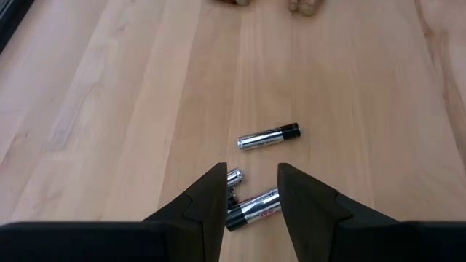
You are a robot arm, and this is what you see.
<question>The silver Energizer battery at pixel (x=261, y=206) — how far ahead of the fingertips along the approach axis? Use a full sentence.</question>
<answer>Along the gripper's pointing direction, the silver Energizer battery at pixel (x=261, y=206) lies ahead of the fingertips by 2.2 cm.</answer>
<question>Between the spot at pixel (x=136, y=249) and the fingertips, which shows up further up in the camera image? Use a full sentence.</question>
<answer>The fingertips are further up in the camera image.</answer>
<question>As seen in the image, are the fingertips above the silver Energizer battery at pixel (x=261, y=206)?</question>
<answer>Yes.</answer>
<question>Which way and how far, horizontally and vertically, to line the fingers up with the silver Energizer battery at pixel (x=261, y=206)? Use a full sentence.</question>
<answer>The sideways and vertical offset from the gripper's axis to the silver Energizer battery at pixel (x=261, y=206) is 0.5 cm right and 3.4 cm down.</answer>
